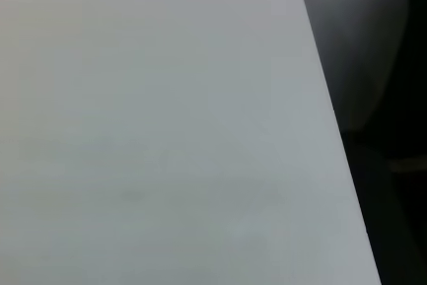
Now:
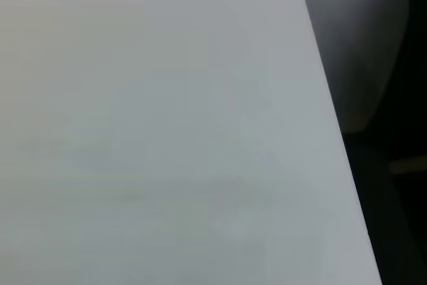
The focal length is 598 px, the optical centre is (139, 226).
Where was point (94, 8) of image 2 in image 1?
[92, 7]
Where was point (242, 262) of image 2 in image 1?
[240, 262]
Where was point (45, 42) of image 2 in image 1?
[44, 42]
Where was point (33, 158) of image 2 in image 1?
[31, 158]
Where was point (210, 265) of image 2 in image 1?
[209, 265]
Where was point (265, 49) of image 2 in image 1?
[264, 49]
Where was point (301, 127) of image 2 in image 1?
[300, 127]
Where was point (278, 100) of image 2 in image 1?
[277, 99]
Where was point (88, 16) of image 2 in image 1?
[86, 15]
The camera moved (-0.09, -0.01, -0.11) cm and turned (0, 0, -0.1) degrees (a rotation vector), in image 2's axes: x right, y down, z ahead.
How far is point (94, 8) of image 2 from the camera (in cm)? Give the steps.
Match in image 1: (92, 7)
Lens distortion: small
Without the rotation = (92, 7) rotated by (0, 0, 0.1) degrees = (92, 7)
Parallax in x = 92 - 94 = -2 px, too small to triangulate
Depth ≈ 66.8 cm
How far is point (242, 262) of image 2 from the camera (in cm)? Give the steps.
Match in image 1: (240, 262)
Lens distortion: small
Without the rotation = (240, 262) rotated by (0, 0, 0.1) degrees = (240, 262)
Parallax in x = 240 - 242 = -2 px, too small to triangulate
Depth ≈ 51.8 cm
